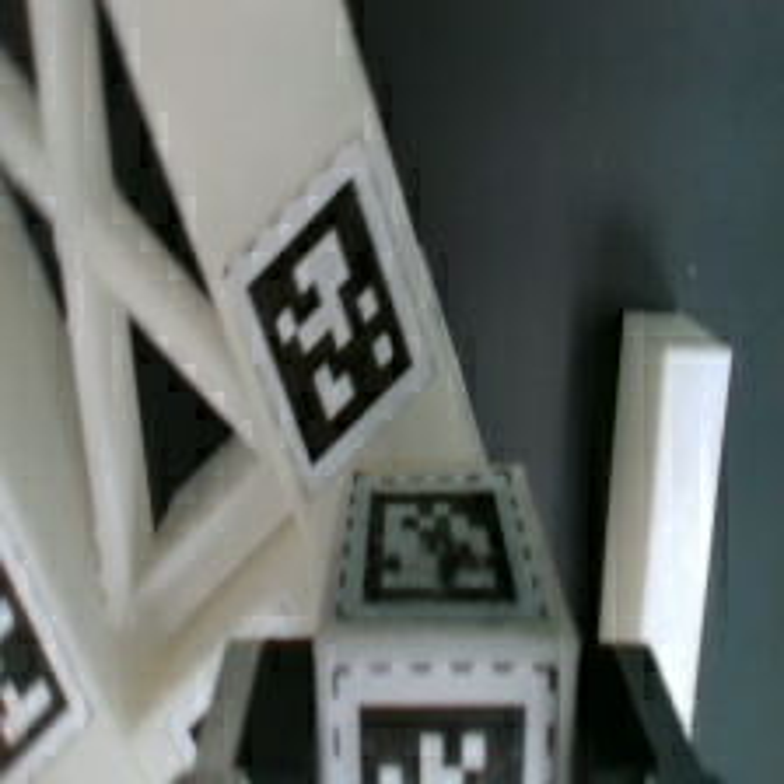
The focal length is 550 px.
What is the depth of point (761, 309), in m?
0.194
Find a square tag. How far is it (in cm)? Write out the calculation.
Pixel: (323, 302)
Endpoints: (254, 350), (403, 289)
Size in the image = sqrt((403 - 254)^2 + (350 - 289)^2) = 161 px
Actual size: about 2.4 cm
Depth = focal length * actual size / size in the image = 550 * 2.4 / 161 = 8.2 cm
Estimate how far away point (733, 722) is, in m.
0.221
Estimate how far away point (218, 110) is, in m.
0.082
